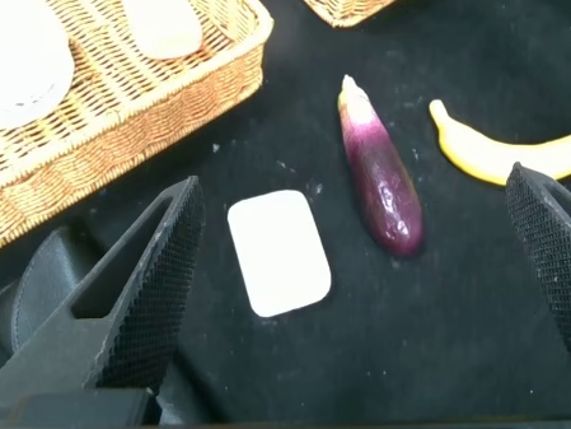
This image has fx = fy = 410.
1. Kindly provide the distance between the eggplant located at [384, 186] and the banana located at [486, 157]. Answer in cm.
11.1cm
